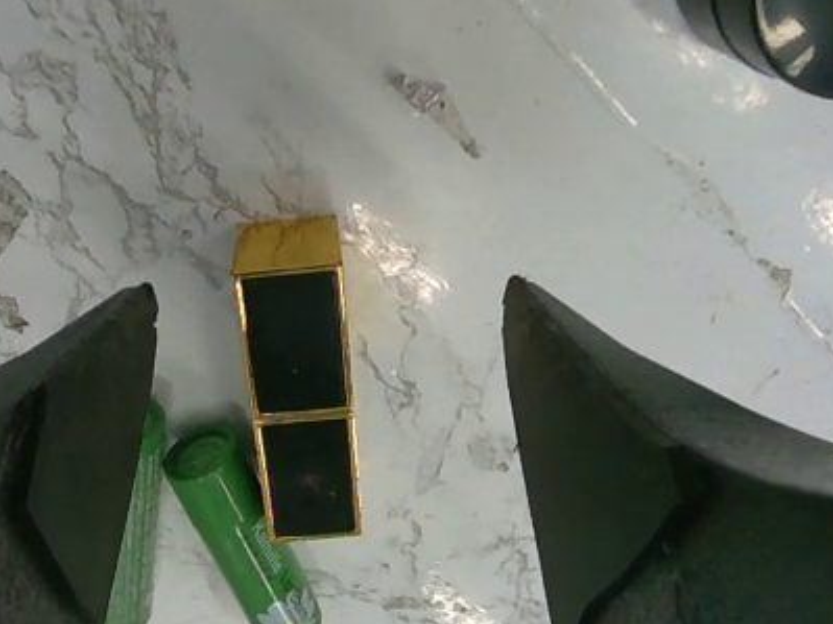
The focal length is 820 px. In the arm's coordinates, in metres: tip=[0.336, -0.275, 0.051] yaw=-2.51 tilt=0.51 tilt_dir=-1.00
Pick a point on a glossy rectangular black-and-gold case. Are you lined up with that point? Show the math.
Glossy rectangular black-and-gold case: pixel (287, 261)
Going straight down, the gripper lands at: (326, 257)
Offset right in the image ≈ -0.008 m
Offset up in the image ≈ -0.001 m
Image right, in the arm's axes = (cos(yaw), sin(yaw)) = (cos(-2.51), sin(-2.51)) = (-0.807, -0.590)
Image up, in the arm's axes = (-sin(yaw), cos(yaw)) = (0.590, -0.807)
Move = offset right * image right + offset up * image up = -0.008 * (-0.807, -0.590) + (-0.001) * (0.590, -0.807) = (0.006, 0.006) m
New position = tip + move = (0.336, -0.275) + (0.006, 0.006) = (0.342, -0.269) m
Distance to move = sqrt(0.006^2 + 0.006^2) = 0.008 m
Lined up (within 0.02 m)? 0.008 < 0.02, so yes
